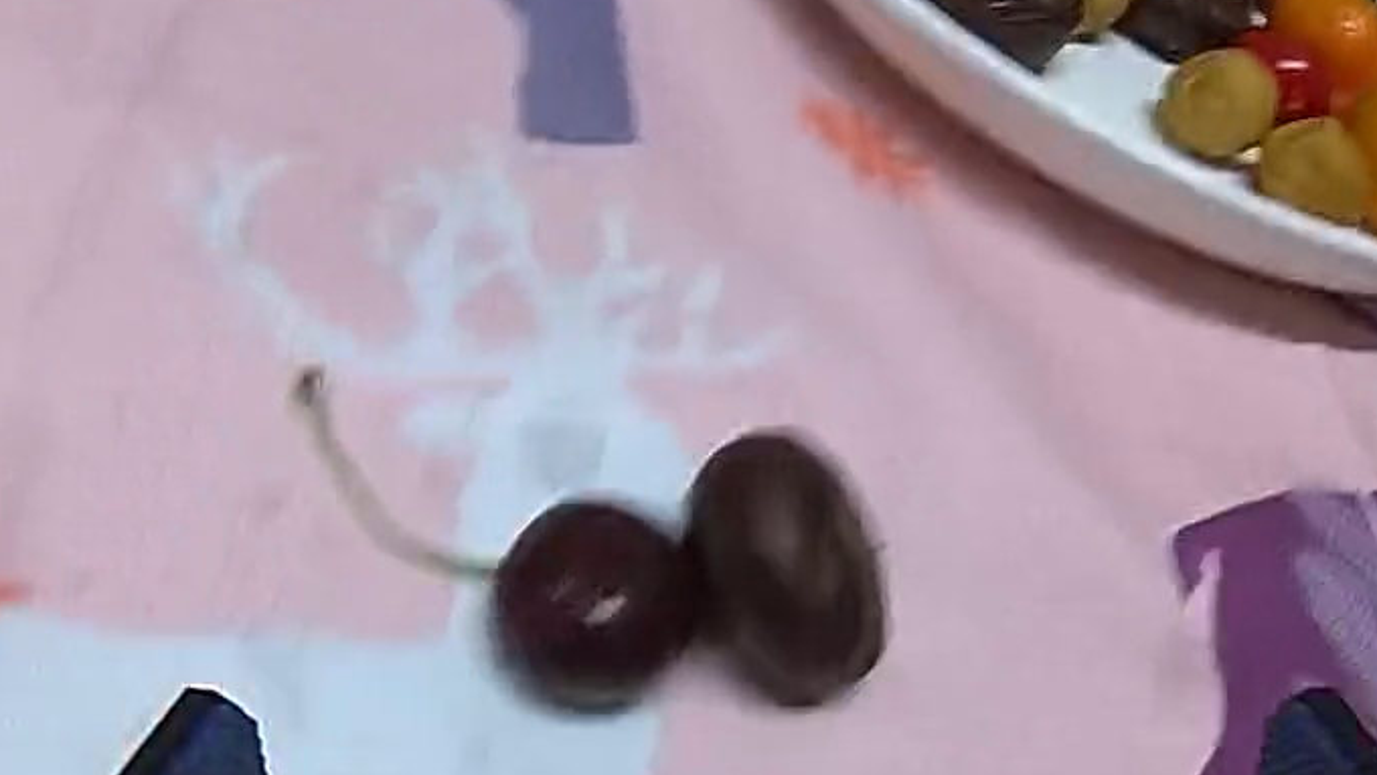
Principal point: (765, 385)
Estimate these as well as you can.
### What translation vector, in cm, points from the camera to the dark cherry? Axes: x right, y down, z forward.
(-2.1, 3.1, 15.8)

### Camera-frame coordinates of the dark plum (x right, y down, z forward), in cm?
(0.4, 2.7, 16.0)

